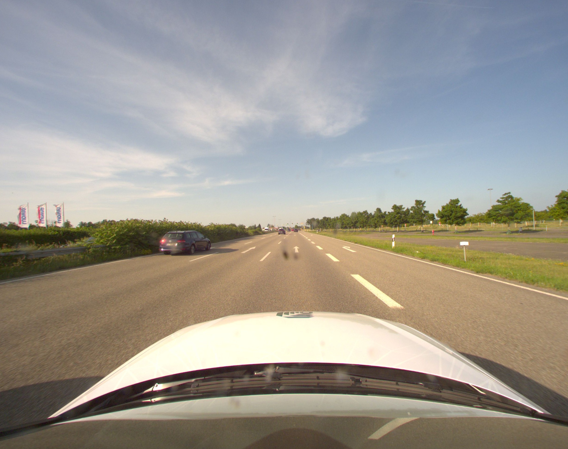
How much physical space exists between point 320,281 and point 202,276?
3.91 metres

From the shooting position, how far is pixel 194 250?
14252mm

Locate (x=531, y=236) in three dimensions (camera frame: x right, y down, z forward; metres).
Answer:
(33.55, 1.66, 28.88)

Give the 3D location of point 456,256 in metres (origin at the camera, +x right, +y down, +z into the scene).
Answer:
(8.42, 1.55, 10.52)

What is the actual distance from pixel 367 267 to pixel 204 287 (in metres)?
5.90

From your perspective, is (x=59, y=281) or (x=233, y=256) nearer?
(x=59, y=281)

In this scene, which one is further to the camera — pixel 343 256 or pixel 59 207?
pixel 59 207

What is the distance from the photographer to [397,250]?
12985mm

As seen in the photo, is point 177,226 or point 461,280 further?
point 177,226

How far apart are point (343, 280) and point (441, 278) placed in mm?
2848

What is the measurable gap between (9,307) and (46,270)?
5.28m

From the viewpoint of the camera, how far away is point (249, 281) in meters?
6.59

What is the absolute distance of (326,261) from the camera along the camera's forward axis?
10135 mm

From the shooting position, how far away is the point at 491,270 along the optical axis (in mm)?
6875

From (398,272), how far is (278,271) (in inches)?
161

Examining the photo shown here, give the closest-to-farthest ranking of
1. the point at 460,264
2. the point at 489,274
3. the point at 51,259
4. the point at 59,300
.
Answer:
the point at 59,300
the point at 489,274
the point at 460,264
the point at 51,259

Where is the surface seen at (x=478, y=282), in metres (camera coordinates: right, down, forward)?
(5.29, 1.56, 5.86)

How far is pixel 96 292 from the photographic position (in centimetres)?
569

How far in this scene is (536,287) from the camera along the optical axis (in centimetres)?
519

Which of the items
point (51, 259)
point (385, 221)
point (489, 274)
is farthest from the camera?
point (385, 221)

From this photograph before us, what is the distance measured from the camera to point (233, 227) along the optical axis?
3950 cm

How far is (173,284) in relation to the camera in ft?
20.6

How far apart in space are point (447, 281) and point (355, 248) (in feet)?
34.2
